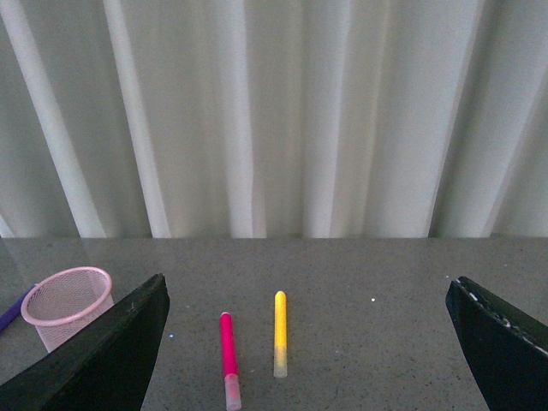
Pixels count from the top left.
> distance left right from fingers to the pink pen?
Left 73 mm
> What is the depth gap between the gripper fingertips and the pink pen, along the approach direction only?
Approximately 239 mm
> Using the camera on the wrist, should the hand be nudged up or down to point right at the pink pen?
Down
